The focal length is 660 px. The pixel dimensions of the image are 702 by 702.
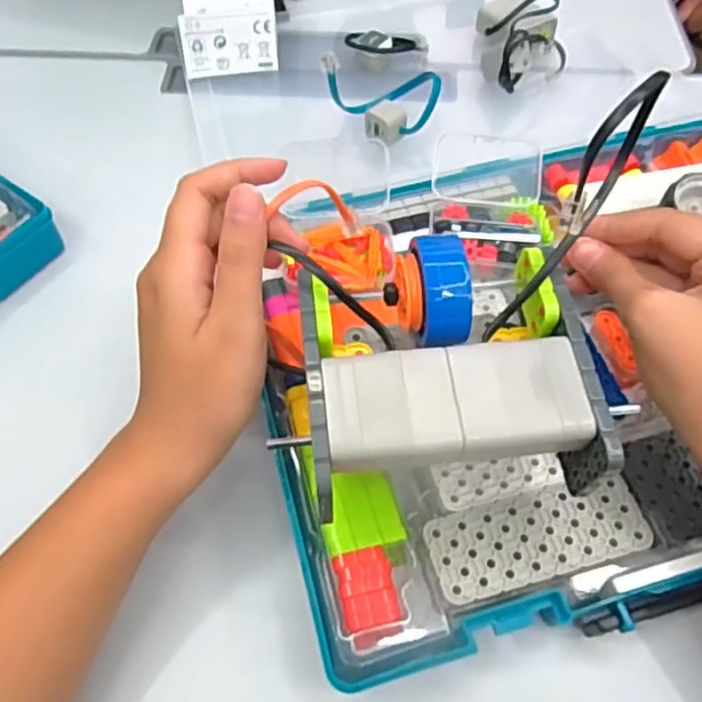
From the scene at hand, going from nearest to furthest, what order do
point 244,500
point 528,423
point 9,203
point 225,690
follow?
point 528,423 → point 225,690 → point 244,500 → point 9,203

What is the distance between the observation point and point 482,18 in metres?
0.527

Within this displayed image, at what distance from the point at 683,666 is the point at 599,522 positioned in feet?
0.256

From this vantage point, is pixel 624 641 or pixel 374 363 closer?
pixel 374 363

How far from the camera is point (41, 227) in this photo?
0.411 metres

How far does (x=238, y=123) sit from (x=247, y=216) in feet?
0.878

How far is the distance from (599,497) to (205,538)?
0.652 feet

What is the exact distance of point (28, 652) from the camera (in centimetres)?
26.3

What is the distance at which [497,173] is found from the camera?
421mm

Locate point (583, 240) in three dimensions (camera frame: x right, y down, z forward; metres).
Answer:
(0.110, -0.054, 0.316)

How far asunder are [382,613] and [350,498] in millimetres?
52

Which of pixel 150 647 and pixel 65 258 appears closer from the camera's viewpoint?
pixel 150 647

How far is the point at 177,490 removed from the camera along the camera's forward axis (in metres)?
0.284

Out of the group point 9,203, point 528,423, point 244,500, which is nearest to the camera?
point 528,423

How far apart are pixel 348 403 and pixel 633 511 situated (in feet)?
0.521

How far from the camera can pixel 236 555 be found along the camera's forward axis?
35.0 cm

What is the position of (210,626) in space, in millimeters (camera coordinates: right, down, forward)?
(-70, 134, 335)

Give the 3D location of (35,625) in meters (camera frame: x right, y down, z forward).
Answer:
(-0.124, 0.106, 0.264)

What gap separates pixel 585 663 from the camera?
33.2 centimetres

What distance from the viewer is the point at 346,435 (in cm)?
25.4

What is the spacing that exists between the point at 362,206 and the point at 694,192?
0.188 meters

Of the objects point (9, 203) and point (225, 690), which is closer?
point (225, 690)

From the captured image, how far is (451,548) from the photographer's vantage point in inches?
12.39
